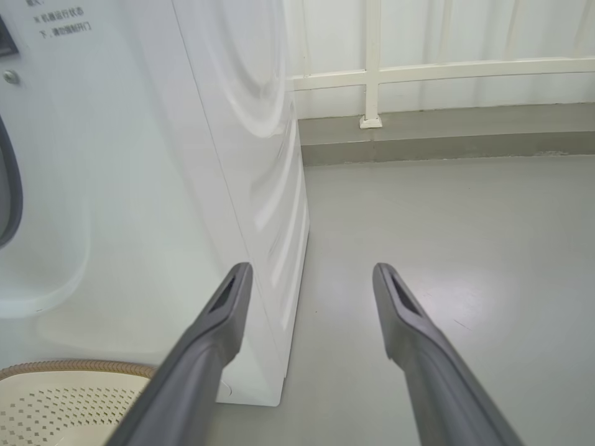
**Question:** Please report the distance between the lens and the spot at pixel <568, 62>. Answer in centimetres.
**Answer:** 78.7 cm

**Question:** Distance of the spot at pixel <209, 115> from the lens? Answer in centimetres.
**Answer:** 20.9 cm

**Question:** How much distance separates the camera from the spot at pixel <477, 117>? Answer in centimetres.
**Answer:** 93.5 cm

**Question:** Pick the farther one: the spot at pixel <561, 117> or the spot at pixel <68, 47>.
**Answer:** the spot at pixel <561, 117>

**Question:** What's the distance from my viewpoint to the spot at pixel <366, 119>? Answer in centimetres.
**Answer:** 92.7 cm

